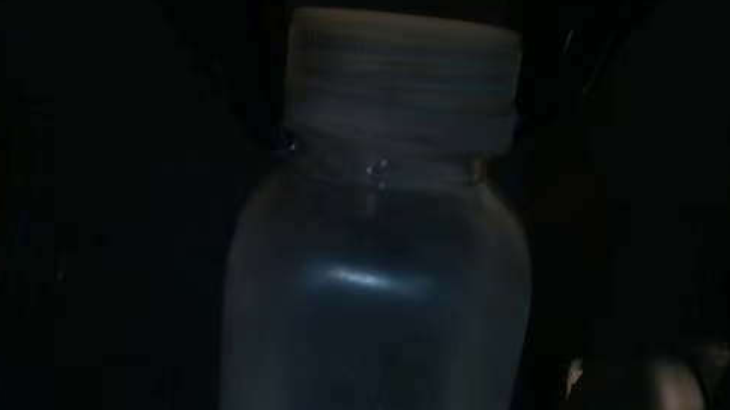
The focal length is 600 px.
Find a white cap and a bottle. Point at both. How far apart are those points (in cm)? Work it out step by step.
White cap: pixel (413, 84), depth ≈ 7.9 cm
Bottle: pixel (377, 280), depth ≈ 9.1 cm
Offset in the image plane ≈ 2.7 cm
Depth offset = 9.1 - 7.9 = 1.2 cm
Straight-line distance = √(offset in the image plane² + depth offset²) = √(2.7² + 1.2²) = 3.0 cm
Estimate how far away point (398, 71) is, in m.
0.079
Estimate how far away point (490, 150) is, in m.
0.085
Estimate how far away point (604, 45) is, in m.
0.075
